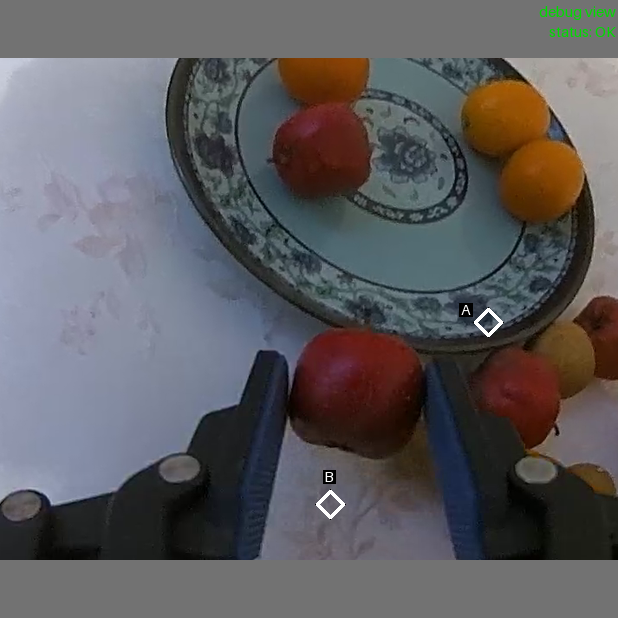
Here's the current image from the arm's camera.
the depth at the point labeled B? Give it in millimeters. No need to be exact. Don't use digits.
one hundred forty-six millimetres
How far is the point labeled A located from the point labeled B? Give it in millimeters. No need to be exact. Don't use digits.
seventy-eight millimetres
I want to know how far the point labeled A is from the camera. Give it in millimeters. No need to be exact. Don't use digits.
one hundred sixty-nine millimetres
